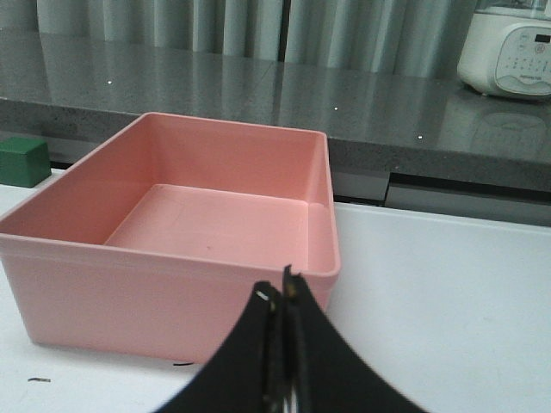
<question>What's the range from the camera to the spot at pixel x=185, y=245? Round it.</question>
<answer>46 cm</answer>
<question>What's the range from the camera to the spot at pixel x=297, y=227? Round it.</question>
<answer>52 cm</answer>
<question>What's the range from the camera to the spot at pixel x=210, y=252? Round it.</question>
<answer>45 cm</answer>
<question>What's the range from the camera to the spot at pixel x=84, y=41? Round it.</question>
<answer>109 cm</answer>
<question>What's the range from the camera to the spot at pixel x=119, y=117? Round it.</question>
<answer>57 cm</answer>
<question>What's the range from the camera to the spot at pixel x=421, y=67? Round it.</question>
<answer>112 cm</answer>
